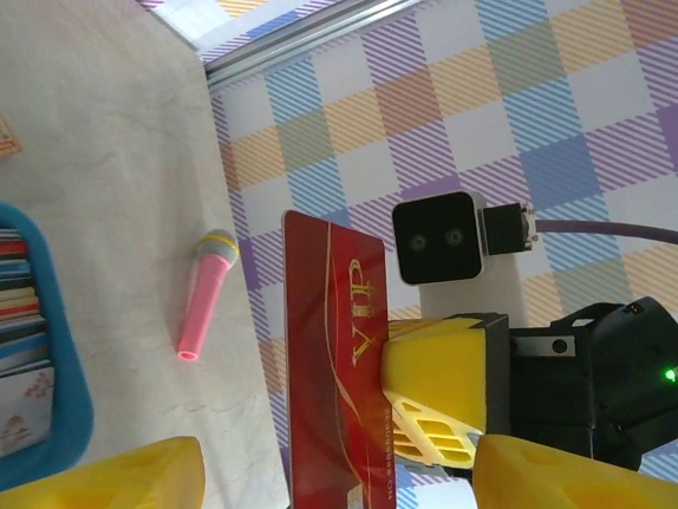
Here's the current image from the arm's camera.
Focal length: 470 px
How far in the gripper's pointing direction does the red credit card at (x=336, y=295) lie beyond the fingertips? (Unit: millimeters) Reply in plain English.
Counting only the direction the gripper points, the red credit card at (x=336, y=295) is ahead of the jaw tips by 44mm.
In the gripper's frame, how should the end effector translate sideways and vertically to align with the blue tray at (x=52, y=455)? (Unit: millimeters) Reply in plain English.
To center the blue tray at (x=52, y=455) on the tool axis, the gripper moves 199mm left and 178mm down.
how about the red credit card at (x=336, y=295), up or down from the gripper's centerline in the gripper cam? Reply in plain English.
In the gripper's camera frame, the direction toward the red credit card at (x=336, y=295) is up.
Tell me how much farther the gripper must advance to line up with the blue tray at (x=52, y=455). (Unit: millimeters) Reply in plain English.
In the gripper's forward direction, the gap from the tips to the blue tray at (x=52, y=455) measures 171mm.
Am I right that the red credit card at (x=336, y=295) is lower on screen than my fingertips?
No.
